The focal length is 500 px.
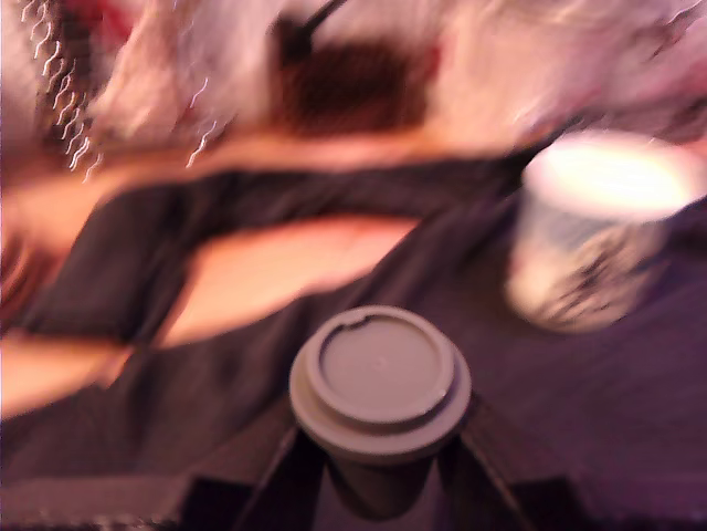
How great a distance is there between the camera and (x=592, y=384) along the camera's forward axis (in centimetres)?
25.8

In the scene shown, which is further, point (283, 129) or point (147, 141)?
point (283, 129)

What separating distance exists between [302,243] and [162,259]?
0.097 m

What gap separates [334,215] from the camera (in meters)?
0.377

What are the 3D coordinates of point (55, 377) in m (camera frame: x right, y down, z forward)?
(-0.155, 0.055, 0.258)

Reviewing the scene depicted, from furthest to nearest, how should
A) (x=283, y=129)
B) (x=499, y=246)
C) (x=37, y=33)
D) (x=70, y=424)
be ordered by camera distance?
(x=283, y=129), (x=37, y=33), (x=499, y=246), (x=70, y=424)

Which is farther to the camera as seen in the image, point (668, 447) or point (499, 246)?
point (499, 246)

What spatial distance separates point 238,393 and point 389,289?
0.357ft

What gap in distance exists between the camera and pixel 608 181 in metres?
0.279

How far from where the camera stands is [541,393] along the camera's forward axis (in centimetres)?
25.2

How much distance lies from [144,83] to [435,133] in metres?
0.282

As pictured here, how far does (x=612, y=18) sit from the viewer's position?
42.4cm

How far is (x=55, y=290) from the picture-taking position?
0.897ft

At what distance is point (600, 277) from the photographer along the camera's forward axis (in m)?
0.268

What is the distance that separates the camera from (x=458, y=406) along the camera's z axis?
0.267 feet

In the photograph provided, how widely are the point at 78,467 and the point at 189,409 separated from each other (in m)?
0.048

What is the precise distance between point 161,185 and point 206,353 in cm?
12.9

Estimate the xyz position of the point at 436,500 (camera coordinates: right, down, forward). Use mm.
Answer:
(33, 94, 205)

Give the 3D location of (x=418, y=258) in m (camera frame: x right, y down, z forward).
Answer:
(0.039, -0.007, 0.315)

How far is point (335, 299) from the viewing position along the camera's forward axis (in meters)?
0.294

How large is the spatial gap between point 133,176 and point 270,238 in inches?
6.25

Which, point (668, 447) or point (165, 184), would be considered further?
point (165, 184)

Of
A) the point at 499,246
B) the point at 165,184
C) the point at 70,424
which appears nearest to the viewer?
the point at 70,424
